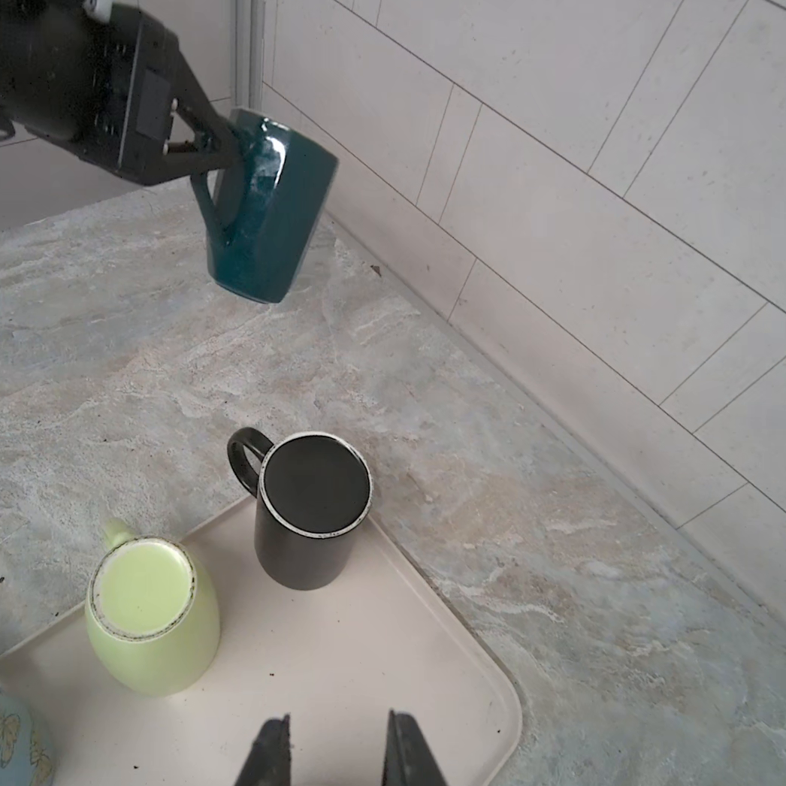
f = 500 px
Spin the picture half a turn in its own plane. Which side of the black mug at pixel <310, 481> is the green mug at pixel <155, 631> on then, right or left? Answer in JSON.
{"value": "right"}
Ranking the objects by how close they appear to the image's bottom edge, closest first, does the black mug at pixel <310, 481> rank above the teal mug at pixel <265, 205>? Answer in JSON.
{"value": "yes"}
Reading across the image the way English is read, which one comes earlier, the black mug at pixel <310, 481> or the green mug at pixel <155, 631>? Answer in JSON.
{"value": "the green mug"}
